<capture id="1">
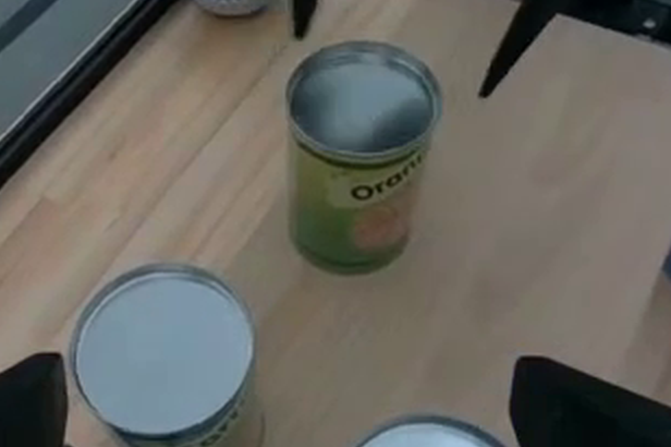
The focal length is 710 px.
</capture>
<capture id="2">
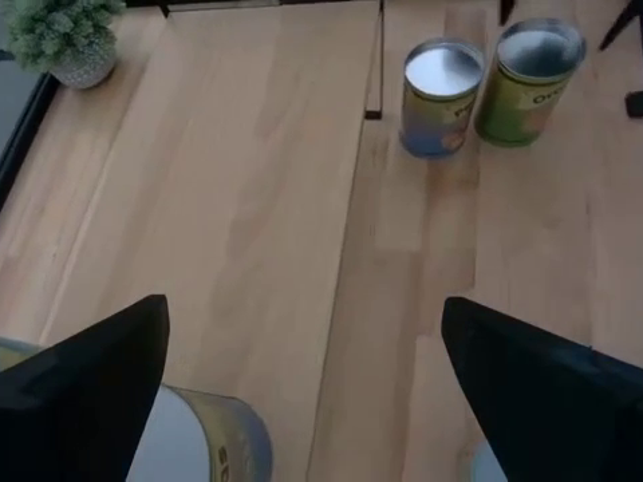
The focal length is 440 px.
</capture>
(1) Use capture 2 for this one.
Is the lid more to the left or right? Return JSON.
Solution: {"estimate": "right"}
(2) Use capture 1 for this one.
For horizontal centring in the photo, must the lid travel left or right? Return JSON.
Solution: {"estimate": "right"}
